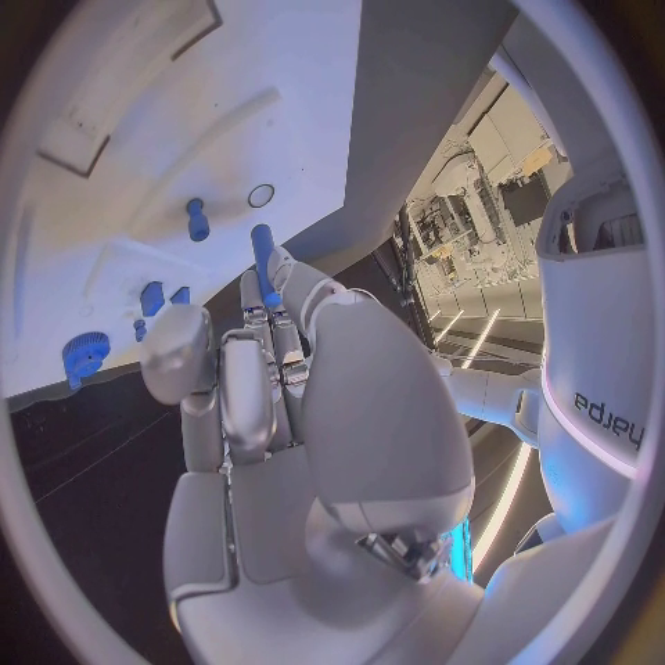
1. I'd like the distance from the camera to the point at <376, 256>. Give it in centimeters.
64.6 centimeters
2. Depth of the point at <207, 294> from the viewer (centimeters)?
21.7 centimeters
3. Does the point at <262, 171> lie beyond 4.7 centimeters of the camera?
yep
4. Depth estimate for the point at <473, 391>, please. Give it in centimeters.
32.9 centimeters
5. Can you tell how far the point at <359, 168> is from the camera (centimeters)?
17.2 centimeters
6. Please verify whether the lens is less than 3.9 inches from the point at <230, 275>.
nope
